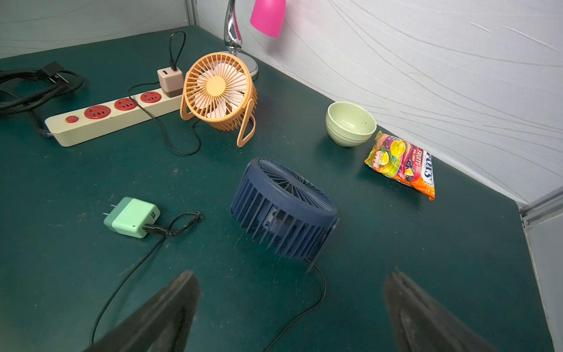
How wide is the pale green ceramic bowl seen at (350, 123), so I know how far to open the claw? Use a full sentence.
For the pale green ceramic bowl seen at (350, 123), the width is 0.123 m.
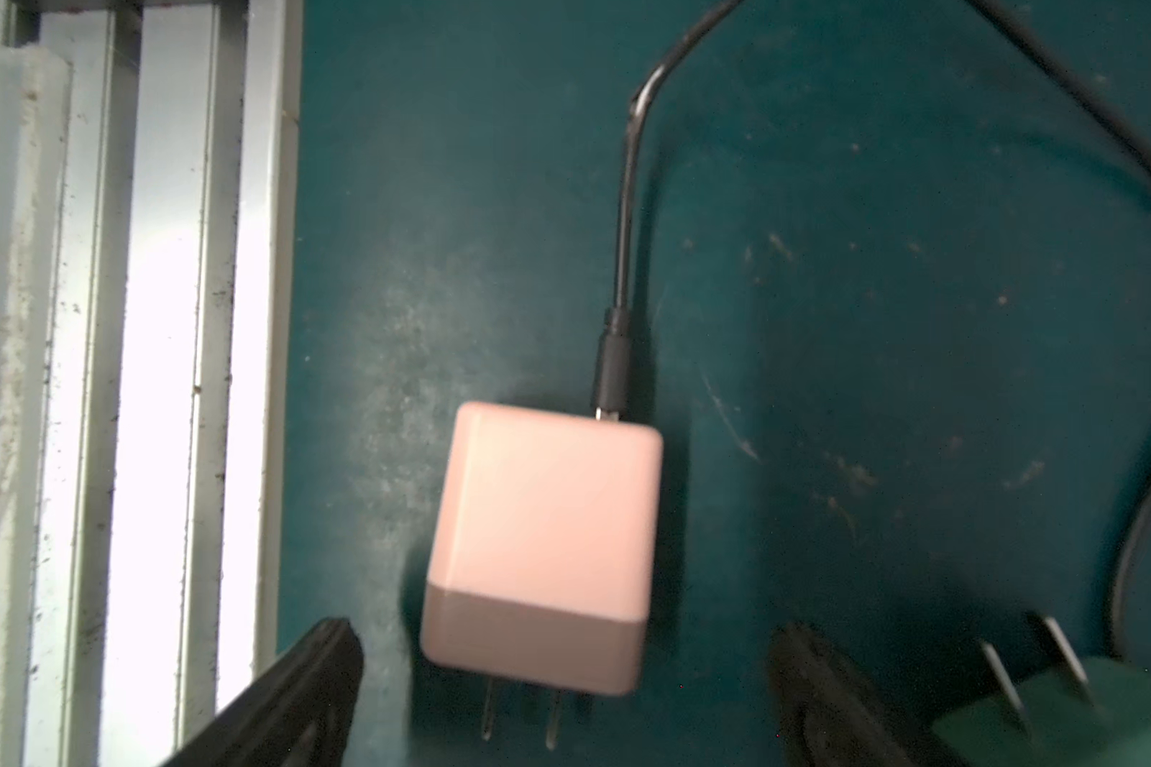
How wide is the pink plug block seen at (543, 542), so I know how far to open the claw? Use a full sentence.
For the pink plug block seen at (543, 542), the width is 0.041 m.
